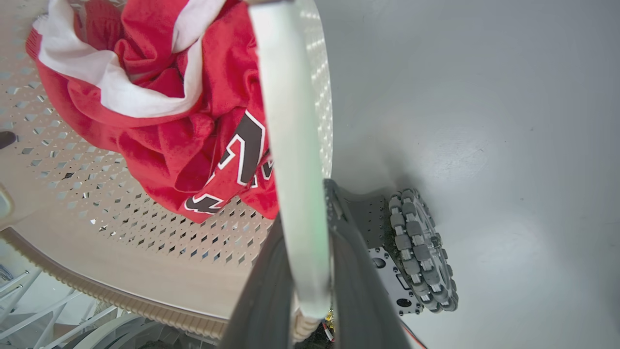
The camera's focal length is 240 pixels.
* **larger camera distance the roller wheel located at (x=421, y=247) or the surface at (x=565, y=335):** The surface at (x=565, y=335)
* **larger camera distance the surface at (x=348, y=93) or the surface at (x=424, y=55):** The surface at (x=348, y=93)
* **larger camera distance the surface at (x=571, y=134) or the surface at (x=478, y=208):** The surface at (x=478, y=208)
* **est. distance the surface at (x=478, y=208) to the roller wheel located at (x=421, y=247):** 7 inches
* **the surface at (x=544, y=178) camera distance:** 14 inches
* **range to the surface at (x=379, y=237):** 13 inches
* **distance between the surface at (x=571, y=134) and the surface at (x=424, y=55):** 9 inches
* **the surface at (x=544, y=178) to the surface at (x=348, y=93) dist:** 13 inches
